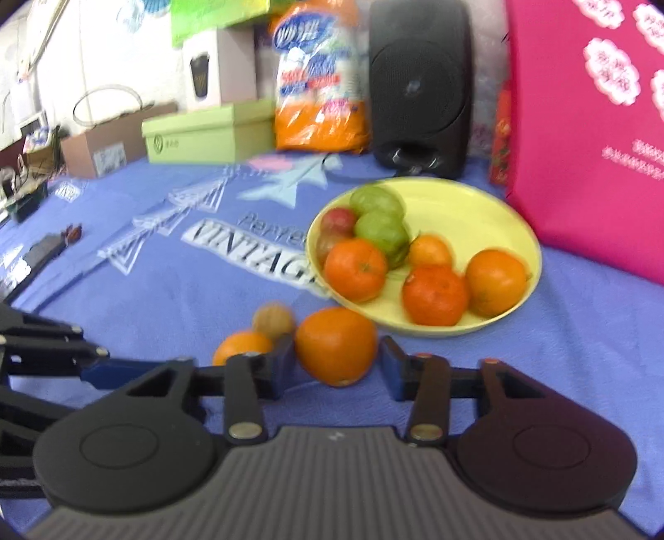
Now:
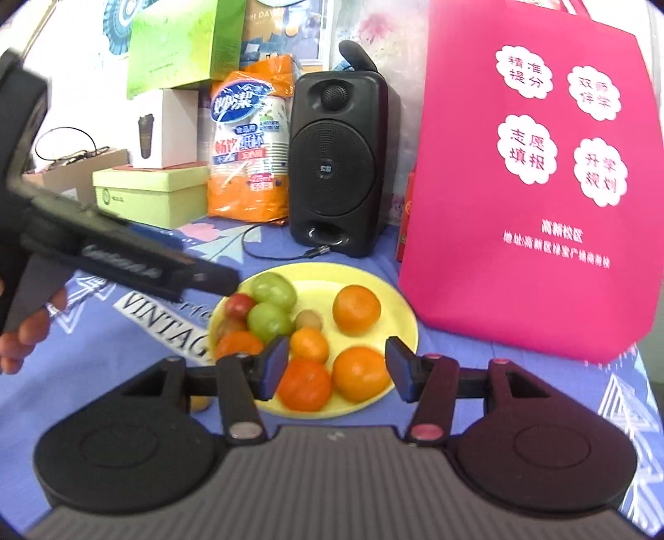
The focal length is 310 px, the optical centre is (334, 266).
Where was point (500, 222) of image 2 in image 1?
[597, 140]
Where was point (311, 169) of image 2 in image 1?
[394, 89]
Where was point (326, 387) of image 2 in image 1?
[462, 295]
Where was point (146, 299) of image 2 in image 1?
[221, 227]
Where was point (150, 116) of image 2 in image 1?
[204, 57]
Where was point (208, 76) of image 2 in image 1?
[267, 8]
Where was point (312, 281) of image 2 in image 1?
[411, 199]
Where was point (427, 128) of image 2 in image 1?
[521, 42]
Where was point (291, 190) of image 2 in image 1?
[373, 113]
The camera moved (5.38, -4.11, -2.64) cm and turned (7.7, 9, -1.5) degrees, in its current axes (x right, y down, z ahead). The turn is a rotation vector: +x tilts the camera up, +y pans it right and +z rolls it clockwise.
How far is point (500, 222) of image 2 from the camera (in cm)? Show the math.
Same point in image 1: (597, 140)
Lens distortion: too large to triangulate
Depth: about 25.3 cm
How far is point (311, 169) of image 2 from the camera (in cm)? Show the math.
Same point in image 1: (394, 89)
Lens distortion: too large to triangulate
Depth: about 37.1 cm
